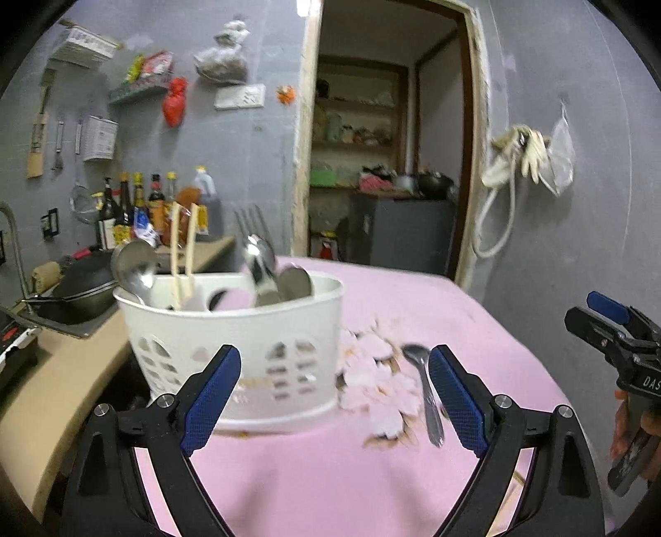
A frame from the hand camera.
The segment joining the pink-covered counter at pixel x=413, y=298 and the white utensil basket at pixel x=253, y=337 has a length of 36.0cm.
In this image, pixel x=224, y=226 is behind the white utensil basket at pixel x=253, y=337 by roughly 67.4cm.
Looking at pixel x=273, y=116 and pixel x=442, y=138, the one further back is pixel x=442, y=138.
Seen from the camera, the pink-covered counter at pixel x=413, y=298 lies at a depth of 45.3cm.
